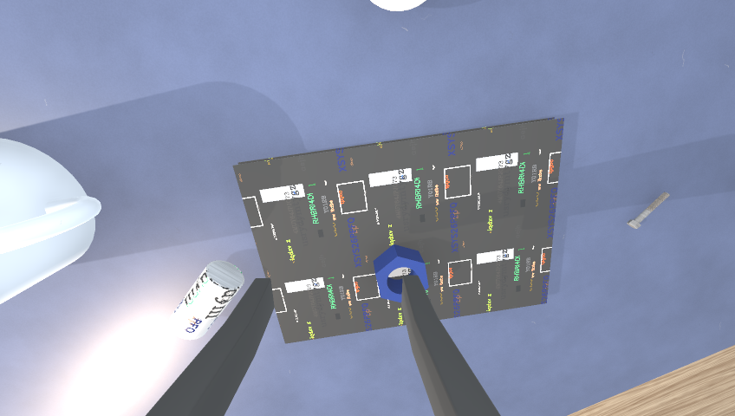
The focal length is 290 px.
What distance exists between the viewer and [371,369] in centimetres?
24.7

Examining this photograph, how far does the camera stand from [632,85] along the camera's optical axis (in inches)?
7.19

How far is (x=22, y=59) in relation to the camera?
0.16 m

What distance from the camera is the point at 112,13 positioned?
15.3 centimetres

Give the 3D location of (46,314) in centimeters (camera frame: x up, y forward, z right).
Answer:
(-7.6, 20.9, -23.0)

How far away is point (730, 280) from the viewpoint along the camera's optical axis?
241mm

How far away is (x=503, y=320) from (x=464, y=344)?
0.125 ft

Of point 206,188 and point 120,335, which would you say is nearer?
point 206,188

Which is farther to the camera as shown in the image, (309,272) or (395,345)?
(395,345)

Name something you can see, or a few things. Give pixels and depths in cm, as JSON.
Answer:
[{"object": "bolt", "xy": [647, 211], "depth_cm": 20.8}, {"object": "book", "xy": [411, 203], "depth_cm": 18.9}, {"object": "nut", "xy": [395, 261], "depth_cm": 18.3}, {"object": "battery", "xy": [206, 300], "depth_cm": 18.4}]

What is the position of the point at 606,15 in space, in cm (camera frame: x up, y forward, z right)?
(11.1, 16.8, 13.8)

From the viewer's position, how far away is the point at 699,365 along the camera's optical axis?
1.23 m

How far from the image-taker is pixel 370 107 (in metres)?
0.18

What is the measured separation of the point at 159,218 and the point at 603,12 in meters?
0.30

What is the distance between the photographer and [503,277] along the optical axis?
213 mm

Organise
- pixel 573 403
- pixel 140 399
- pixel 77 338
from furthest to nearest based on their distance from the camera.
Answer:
pixel 573 403, pixel 140 399, pixel 77 338

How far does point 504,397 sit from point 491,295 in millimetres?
125

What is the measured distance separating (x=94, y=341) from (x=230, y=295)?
12.8 centimetres
